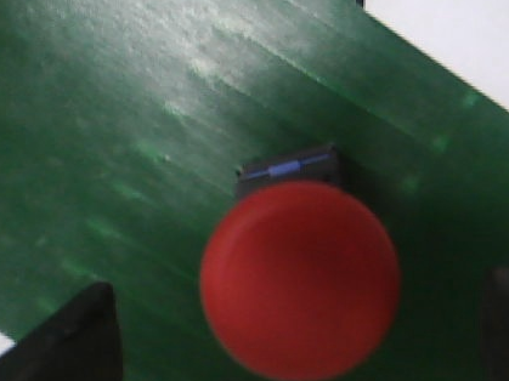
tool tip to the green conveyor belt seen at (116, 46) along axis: 83 millimetres
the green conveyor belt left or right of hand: left
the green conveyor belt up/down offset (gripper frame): up: 39 millimetres
